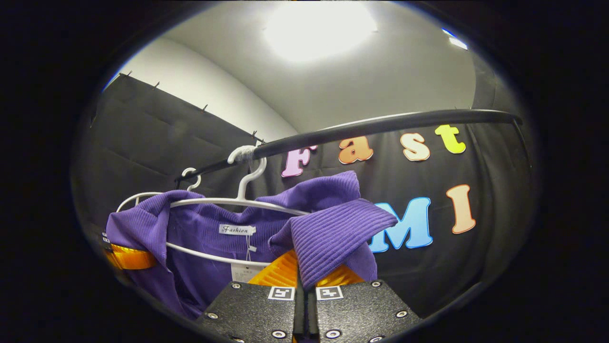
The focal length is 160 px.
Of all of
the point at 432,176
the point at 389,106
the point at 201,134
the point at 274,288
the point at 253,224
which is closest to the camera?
the point at 274,288

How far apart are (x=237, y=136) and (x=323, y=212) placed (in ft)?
4.58

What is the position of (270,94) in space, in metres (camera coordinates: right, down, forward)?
(-0.534, -1.411, 2.018)

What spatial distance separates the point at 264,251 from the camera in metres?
0.18

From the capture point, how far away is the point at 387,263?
1.842 feet

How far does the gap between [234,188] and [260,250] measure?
1.07m

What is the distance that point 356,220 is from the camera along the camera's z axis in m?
0.11

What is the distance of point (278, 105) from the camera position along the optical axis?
7.552ft

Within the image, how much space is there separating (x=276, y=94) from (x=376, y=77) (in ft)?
5.03

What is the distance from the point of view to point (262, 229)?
19.4 cm

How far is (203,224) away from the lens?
0.17 meters

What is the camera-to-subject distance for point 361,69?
145.2 cm

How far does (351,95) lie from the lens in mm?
2016

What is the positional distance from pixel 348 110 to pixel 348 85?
2.089 ft

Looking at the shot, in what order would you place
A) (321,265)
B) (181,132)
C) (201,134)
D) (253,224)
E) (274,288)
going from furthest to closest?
1. (201,134)
2. (181,132)
3. (253,224)
4. (321,265)
5. (274,288)

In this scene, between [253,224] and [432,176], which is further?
[432,176]

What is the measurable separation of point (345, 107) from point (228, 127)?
6.461 feet

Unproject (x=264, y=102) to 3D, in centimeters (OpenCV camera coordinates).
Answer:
(-65.3, -131.5, 213.6)

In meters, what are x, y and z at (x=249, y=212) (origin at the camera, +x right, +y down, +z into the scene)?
(-0.076, 0.059, 0.194)

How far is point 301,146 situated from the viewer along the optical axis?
181 mm

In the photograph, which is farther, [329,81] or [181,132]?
[329,81]

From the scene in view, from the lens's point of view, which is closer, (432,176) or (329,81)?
(432,176)

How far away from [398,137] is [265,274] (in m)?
1.07
